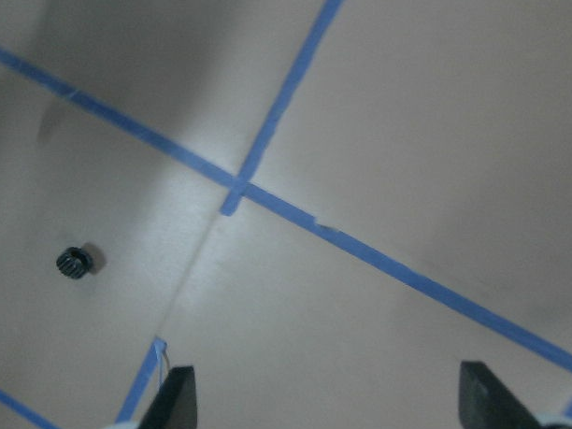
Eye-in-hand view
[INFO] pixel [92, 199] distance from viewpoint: 31.2cm.
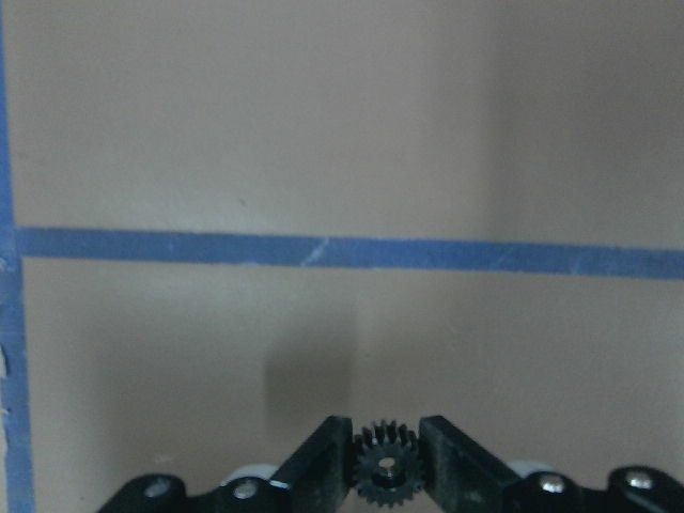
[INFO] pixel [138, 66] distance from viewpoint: 15.8cm.
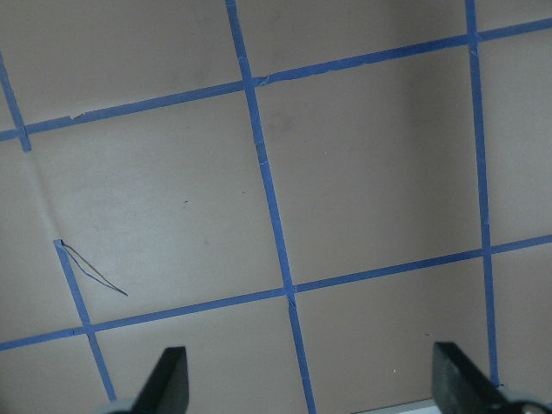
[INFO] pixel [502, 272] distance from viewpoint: 48.9cm.
